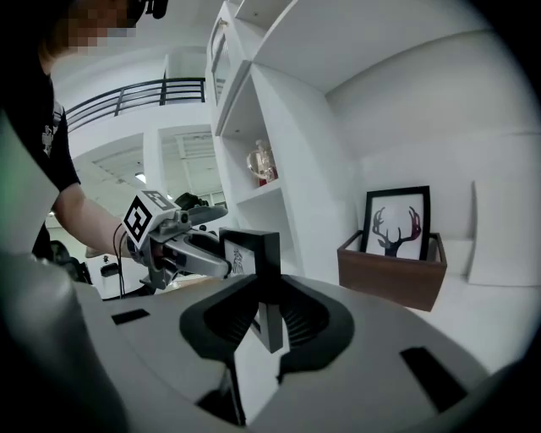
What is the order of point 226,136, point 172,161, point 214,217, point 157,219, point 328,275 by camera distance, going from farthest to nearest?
point 172,161, point 214,217, point 226,136, point 328,275, point 157,219

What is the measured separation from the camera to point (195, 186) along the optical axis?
142.11 inches

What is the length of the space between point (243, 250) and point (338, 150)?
30.8cm

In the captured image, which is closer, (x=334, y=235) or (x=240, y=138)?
(x=334, y=235)

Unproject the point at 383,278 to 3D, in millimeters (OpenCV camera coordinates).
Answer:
(198, 113, 170)

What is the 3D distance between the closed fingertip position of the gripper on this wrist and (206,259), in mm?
96

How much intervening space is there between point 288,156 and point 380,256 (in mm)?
228

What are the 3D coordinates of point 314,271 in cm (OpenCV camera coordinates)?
(7.7, 10.2, 21.5)

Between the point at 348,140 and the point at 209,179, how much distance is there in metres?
4.218

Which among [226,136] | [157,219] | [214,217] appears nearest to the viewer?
[157,219]

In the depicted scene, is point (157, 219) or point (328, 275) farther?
point (328, 275)

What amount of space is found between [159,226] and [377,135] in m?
0.482

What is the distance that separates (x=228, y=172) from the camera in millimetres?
407

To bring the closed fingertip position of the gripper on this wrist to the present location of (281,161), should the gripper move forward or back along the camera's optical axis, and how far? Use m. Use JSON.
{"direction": "forward", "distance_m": 0.076}

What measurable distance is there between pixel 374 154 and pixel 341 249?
0.813 ft

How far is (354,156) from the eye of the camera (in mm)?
294

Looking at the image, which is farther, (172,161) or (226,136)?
(172,161)

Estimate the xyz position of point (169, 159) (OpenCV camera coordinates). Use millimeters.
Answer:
(-2321, -1258, 2329)

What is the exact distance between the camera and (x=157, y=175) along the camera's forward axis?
1.272 meters

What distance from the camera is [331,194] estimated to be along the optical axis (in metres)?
0.244

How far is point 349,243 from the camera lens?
0.272 metres

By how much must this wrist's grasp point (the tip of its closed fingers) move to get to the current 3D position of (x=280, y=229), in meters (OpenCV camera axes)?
(0.041, 0.006, 0.393)

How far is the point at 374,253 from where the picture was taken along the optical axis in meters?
0.246

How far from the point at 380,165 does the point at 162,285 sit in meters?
0.517

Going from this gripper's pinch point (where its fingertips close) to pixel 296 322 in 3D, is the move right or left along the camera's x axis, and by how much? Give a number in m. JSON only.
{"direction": "right", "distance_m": 0.025}

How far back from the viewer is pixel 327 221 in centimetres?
23.5

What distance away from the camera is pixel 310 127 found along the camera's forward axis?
22.0 centimetres
